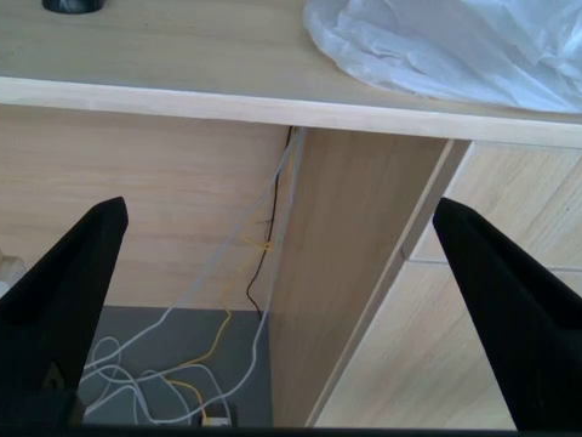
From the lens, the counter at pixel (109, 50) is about 286mm away.
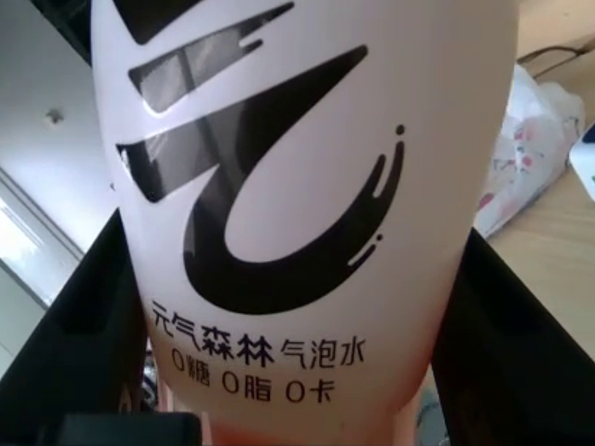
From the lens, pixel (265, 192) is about 64mm away.
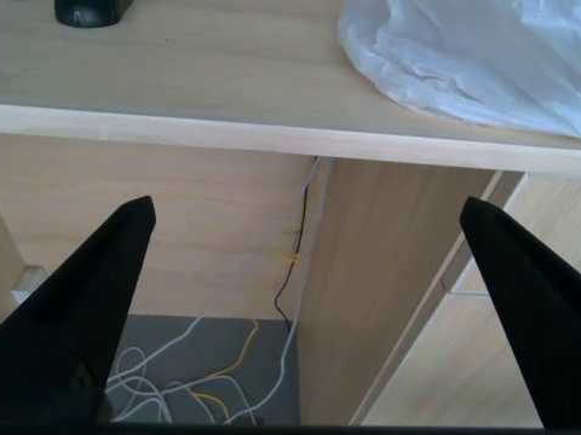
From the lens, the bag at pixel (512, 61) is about 243mm away.
